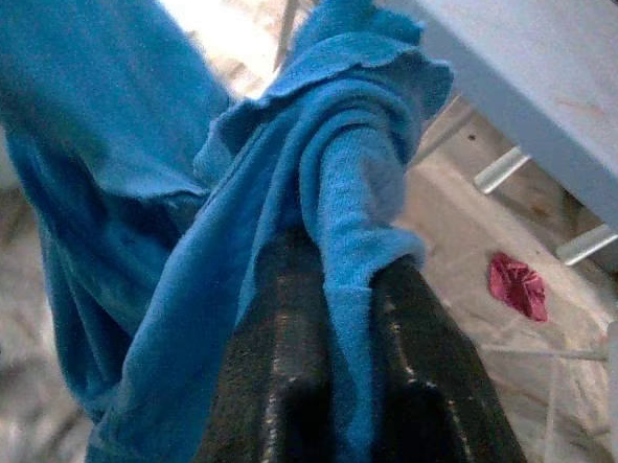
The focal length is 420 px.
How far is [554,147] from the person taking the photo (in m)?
0.401

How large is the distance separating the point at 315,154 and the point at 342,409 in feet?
0.153

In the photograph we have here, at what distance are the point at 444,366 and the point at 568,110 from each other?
0.462 m

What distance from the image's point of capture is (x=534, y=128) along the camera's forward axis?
40.0 centimetres

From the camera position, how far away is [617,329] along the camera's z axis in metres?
0.839

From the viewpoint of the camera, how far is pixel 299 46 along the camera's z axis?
10.0 centimetres

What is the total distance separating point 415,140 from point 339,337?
0.190ft

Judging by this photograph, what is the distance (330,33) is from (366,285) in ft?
0.210

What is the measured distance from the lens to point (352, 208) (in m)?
0.072

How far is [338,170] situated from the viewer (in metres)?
0.077

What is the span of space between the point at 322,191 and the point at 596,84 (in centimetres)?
58.9

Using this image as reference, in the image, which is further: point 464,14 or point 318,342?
point 464,14

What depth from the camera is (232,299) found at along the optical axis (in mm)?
98

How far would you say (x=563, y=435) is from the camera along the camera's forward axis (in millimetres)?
1067

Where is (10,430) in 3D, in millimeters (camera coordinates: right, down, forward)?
(-486, 324, 673)

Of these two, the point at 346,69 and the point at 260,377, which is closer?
the point at 260,377

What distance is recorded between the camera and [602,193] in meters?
0.403

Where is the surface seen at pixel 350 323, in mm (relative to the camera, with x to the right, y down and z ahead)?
(6, 14, 62)

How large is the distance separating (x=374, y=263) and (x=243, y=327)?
0.89 inches

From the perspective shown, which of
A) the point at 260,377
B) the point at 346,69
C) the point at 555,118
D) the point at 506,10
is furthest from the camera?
the point at 506,10

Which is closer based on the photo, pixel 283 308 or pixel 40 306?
pixel 283 308

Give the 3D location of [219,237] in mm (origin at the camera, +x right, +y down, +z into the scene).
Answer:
(-21, 2, 96)

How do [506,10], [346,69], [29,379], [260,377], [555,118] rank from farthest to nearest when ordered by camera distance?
1. [29,379]
2. [506,10]
3. [555,118]
4. [346,69]
5. [260,377]
